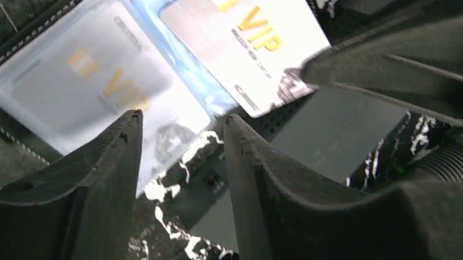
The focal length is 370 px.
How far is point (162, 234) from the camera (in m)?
0.232
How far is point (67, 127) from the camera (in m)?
0.154
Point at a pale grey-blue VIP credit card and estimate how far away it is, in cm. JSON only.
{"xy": [89, 72], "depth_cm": 15.0}
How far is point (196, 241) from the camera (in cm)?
25.3
